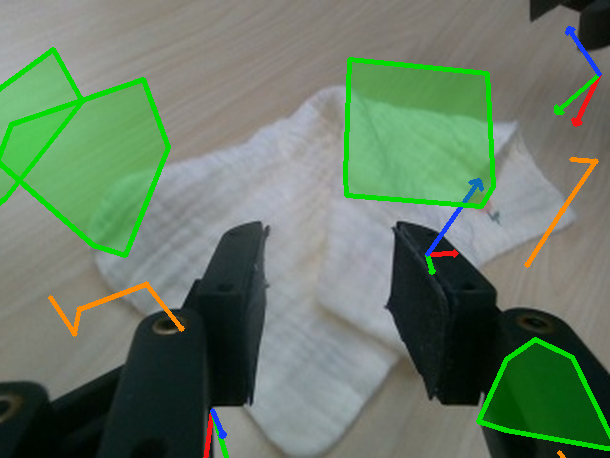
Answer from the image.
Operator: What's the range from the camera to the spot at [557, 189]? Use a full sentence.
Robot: From the look of it, the spot at [557, 189] is 26.4 cm from the camera.
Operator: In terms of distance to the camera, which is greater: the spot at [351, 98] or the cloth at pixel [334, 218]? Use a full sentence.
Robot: Between the spot at [351, 98] and the cloth at pixel [334, 218], the more distant from the lens is the spot at [351, 98].
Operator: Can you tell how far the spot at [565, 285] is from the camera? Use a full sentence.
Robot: The distance from the camera to the spot at [565, 285] is 22.6 cm.
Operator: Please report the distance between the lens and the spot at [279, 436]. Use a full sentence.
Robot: Seen from the camera, the spot at [279, 436] lies at a depth of 16.0 cm.
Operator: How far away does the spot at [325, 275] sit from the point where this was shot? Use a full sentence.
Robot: The distance from the camera to the spot at [325, 275] is 17.8 cm.
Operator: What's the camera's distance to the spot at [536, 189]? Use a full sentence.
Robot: The spot at [536, 189] sits 26.1 cm from the camera.
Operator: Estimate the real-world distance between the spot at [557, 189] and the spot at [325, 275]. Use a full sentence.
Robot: A string stretched from the spot at [557, 189] to the spot at [325, 275] would measure 17.9 cm.
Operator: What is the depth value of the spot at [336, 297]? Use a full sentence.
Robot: Seen from the camera, the spot at [336, 297] lies at a depth of 17.5 cm.
